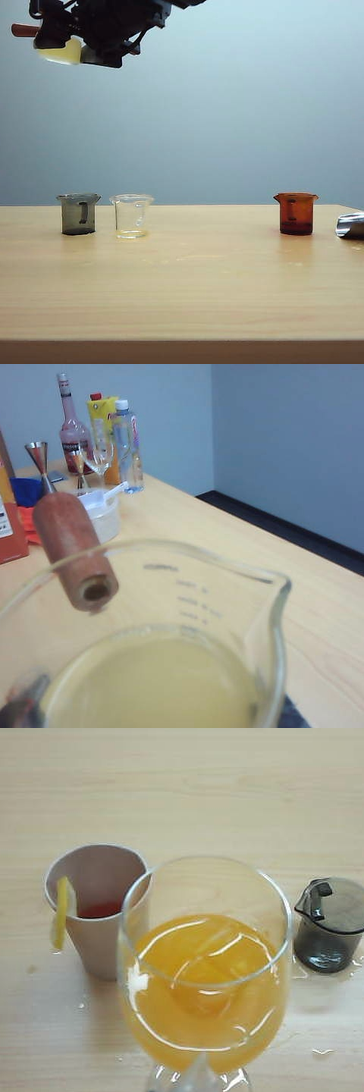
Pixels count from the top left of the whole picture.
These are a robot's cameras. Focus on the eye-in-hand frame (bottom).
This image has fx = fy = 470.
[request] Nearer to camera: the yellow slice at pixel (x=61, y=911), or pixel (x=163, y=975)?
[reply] pixel (x=163, y=975)
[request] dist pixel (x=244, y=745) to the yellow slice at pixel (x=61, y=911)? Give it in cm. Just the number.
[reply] 41.4
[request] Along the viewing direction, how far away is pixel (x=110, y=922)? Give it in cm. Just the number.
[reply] 31.7
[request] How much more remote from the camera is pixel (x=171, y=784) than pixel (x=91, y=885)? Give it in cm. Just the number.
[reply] 18.7
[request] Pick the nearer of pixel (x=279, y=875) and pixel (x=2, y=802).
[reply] pixel (x=279, y=875)
